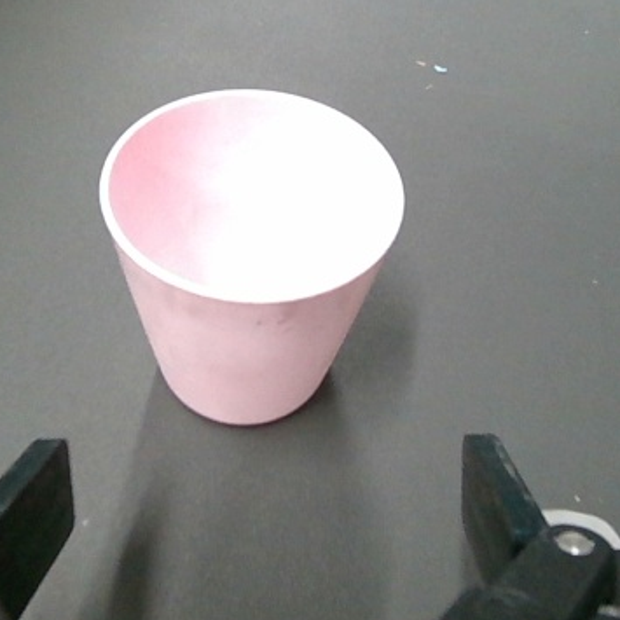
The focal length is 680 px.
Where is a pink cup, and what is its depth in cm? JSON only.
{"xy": [255, 203], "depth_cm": 21.6}
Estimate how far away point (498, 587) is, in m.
0.092
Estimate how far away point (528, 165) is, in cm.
31.1
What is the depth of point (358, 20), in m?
0.382
